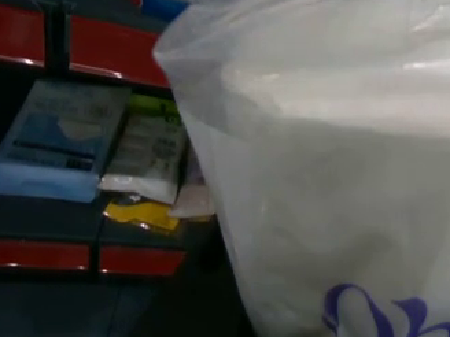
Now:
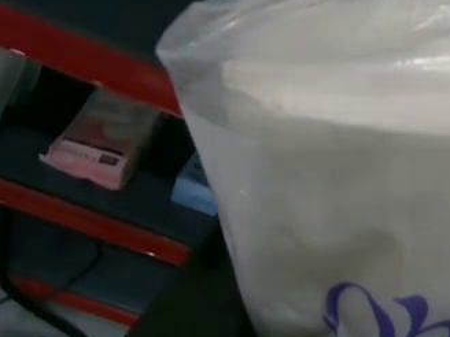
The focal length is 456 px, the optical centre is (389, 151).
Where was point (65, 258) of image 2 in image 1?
out of view
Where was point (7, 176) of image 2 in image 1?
out of view
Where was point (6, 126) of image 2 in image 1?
out of view
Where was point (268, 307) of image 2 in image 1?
moved
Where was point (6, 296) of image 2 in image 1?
out of view
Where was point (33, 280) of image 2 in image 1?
out of view
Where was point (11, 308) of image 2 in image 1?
out of view
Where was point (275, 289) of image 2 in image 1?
moved
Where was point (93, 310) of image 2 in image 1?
out of view
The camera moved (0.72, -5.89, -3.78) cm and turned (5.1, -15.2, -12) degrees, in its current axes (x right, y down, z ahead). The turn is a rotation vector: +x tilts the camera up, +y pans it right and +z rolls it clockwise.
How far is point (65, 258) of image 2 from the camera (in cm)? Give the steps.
Match in image 1: out of view, so can't triangulate
Depth by eye: about 100.9 cm
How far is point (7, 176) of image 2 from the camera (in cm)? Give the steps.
Match in image 1: out of view, so can't triangulate
Depth by eye: about 71.2 cm
